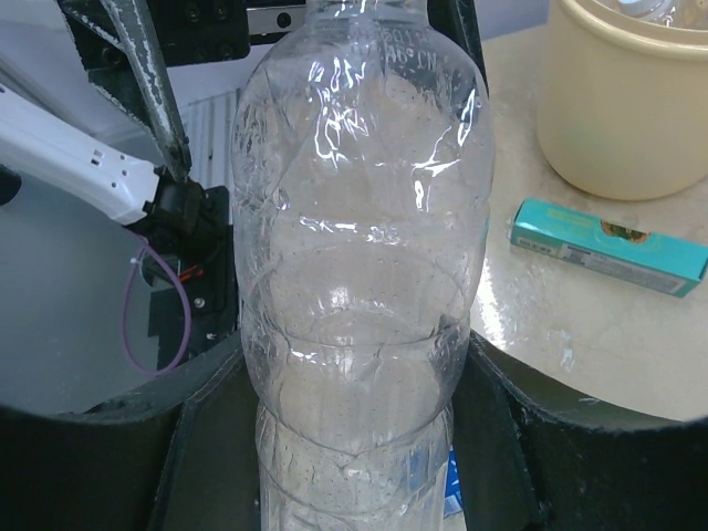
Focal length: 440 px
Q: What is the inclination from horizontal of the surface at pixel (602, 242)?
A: 1 deg.
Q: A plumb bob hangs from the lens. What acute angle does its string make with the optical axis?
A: 27 deg.
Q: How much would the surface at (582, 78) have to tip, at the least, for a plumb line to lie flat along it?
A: 5 deg.
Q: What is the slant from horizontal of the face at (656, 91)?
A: 84 deg.
